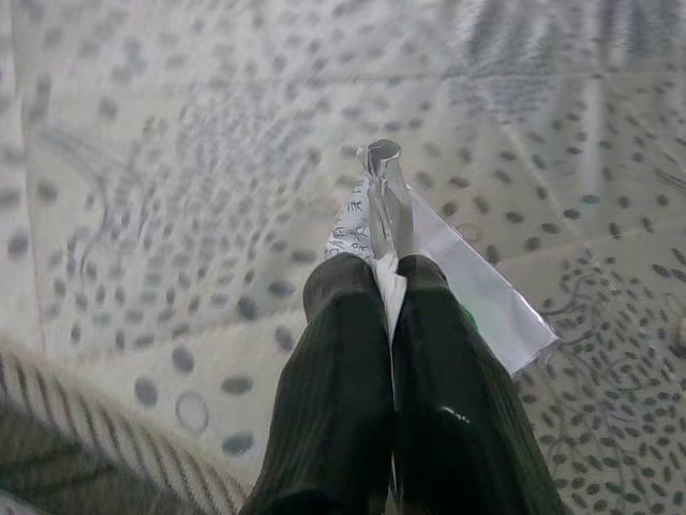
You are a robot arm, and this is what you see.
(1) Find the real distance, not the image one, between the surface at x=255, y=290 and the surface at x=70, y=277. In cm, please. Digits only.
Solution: 5
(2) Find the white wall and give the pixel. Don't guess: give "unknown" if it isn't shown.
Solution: unknown
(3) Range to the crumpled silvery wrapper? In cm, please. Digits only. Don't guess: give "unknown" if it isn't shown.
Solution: 14
